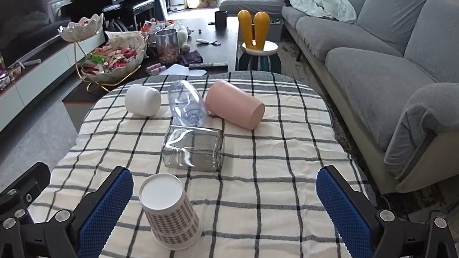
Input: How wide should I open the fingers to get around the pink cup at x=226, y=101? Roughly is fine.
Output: 7 cm
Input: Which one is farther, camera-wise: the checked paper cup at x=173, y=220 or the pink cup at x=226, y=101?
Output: The pink cup
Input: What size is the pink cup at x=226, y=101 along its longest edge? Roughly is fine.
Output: 12 cm
